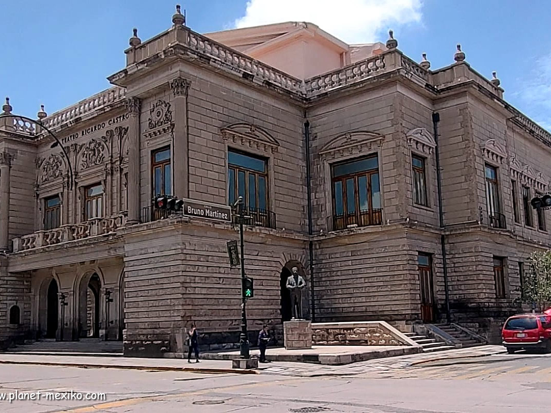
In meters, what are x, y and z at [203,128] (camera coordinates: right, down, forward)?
(-3.10, -3.38, 29.60)

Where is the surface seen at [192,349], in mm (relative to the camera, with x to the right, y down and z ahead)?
(-3160, 5447, 26052)

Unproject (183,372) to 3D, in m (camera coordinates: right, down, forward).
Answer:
(-3.01, 5.41, 22.32)

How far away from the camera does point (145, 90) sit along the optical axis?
30.6 meters

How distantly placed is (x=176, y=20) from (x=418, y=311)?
1653 cm

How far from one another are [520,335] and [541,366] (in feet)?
18.2

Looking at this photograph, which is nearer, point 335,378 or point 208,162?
point 335,378

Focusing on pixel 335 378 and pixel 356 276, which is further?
pixel 356 276

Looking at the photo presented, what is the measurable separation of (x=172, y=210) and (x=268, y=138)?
26.6 feet

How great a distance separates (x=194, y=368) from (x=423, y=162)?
16.5 m

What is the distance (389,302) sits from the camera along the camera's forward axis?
30.7 metres

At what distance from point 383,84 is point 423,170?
465cm

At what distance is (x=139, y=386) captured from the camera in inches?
702

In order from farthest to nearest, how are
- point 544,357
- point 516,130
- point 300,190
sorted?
1. point 516,130
2. point 300,190
3. point 544,357

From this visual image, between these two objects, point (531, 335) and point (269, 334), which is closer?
point (531, 335)

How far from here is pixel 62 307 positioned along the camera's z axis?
37.7m

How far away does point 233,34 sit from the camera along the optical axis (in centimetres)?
4289

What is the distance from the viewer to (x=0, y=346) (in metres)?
37.7

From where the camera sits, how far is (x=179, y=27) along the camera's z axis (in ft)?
96.5

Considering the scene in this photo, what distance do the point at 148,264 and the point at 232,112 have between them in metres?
7.95

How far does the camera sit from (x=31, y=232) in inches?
1559

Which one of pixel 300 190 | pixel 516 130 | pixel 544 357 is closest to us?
pixel 544 357

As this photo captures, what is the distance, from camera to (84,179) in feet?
122
